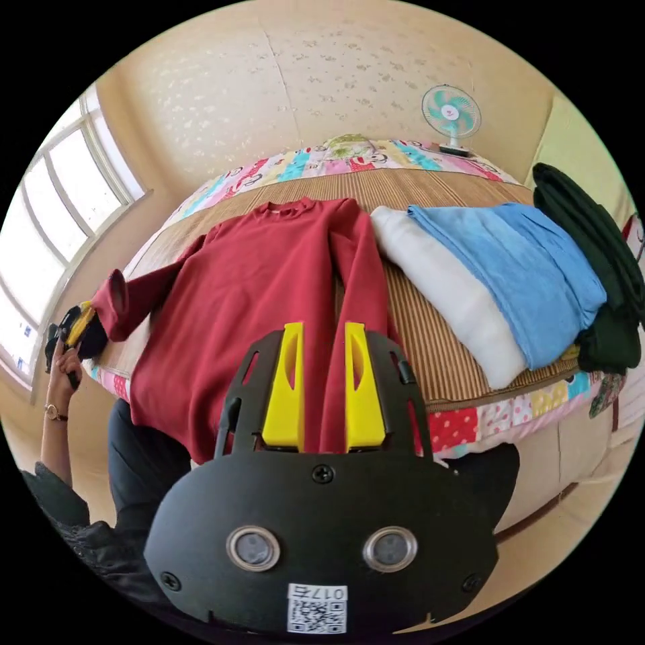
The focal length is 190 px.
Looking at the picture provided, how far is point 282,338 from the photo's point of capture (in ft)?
0.330

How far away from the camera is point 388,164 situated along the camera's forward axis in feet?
1.764

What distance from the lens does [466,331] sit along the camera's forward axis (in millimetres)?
166

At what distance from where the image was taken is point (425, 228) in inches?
8.84

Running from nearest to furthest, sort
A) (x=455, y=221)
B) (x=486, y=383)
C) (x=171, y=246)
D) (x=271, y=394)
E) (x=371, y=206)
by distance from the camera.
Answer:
(x=271, y=394) < (x=486, y=383) < (x=455, y=221) < (x=371, y=206) < (x=171, y=246)

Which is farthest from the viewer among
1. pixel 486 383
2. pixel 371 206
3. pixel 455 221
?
pixel 371 206

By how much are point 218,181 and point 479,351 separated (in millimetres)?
1546

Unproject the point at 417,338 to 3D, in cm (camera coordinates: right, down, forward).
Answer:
(11.4, 1.2, 20.8)

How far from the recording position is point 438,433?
6.20 inches

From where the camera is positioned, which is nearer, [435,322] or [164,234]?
[435,322]

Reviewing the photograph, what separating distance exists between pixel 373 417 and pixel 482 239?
287 millimetres

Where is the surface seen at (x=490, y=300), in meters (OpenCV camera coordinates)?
(0.175, -0.029, 0.147)

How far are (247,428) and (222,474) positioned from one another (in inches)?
0.80

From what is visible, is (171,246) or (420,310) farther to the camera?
(171,246)

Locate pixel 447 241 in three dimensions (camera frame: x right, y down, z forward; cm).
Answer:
(16.1, -11.1, 19.4)

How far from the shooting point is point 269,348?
0.310 feet

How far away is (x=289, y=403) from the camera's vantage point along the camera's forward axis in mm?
70

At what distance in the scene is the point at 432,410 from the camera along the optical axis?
165 mm

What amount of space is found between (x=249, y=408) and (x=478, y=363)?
0.743 feet

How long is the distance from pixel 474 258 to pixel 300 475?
0.254 meters

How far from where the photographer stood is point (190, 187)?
3.421ft

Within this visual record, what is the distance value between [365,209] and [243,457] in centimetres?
47.4

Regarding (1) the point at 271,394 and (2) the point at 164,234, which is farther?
(2) the point at 164,234
